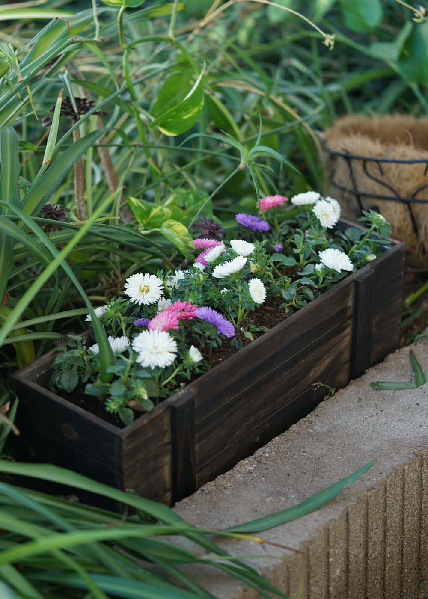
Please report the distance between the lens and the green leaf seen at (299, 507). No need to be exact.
107 cm

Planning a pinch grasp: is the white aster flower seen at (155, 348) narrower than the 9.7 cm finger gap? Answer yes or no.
Yes

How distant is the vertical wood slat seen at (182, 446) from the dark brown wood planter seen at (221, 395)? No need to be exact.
8 cm

